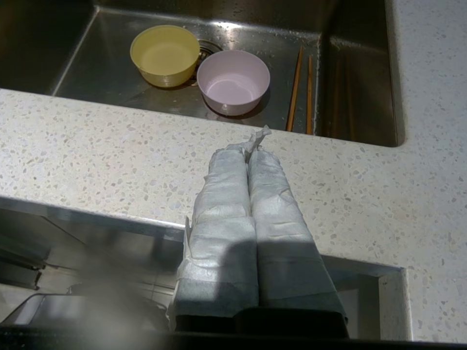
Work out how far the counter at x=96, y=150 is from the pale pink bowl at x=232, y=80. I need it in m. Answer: I get 0.352 m.
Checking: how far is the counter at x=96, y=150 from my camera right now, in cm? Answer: The counter at x=96, y=150 sits about 26.2 cm away.
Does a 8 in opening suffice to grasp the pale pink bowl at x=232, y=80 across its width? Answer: yep
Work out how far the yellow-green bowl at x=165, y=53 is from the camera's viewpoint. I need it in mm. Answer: 567 mm.
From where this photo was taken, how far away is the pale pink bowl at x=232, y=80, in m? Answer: About 0.554 m from the camera.
